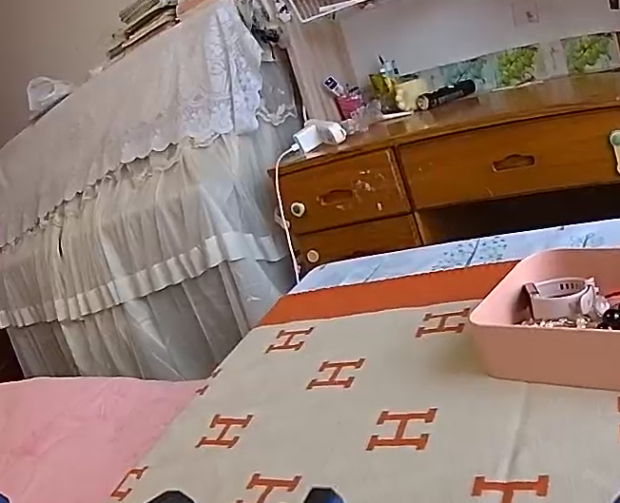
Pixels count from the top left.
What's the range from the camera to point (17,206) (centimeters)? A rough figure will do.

219 cm

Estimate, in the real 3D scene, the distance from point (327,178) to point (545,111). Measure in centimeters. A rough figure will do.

52 cm

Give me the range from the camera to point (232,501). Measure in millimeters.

394 mm

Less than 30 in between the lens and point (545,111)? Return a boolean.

false

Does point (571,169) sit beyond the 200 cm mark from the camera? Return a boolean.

false

